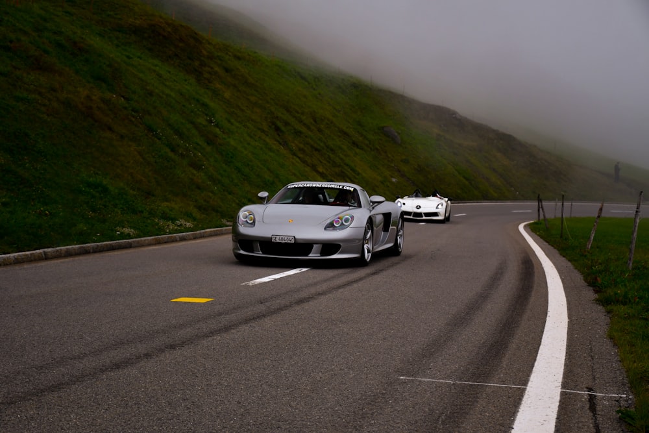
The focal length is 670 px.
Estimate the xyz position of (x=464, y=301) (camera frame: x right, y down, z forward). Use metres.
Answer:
(1.53, 0.93, 7.34)

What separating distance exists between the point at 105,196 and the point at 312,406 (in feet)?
46.2

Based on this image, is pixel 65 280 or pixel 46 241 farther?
pixel 46 241

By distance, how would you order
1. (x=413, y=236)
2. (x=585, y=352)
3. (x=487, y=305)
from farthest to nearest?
1. (x=413, y=236)
2. (x=487, y=305)
3. (x=585, y=352)

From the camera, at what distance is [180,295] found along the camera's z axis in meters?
7.23

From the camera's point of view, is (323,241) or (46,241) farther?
(46,241)

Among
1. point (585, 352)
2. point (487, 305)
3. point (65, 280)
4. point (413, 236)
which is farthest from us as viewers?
point (413, 236)

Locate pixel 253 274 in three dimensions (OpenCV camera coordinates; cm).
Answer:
(-96, 78, 905)

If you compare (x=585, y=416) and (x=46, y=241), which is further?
(x=46, y=241)

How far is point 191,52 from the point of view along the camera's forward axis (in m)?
40.4

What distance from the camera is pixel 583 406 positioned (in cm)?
378

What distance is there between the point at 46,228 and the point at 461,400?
35.2ft

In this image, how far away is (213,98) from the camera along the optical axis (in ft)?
120

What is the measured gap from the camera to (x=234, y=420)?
134 inches

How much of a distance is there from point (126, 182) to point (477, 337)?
14612 millimetres

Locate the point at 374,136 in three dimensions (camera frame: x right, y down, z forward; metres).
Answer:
(5.40, -8.65, 72.31)

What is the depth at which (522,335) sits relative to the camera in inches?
225

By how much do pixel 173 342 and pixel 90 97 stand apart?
1851 cm

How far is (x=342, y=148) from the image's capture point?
183 ft

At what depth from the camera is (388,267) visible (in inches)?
416

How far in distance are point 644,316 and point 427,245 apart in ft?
27.5

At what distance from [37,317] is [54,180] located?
34.3 ft

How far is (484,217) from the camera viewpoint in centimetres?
3244
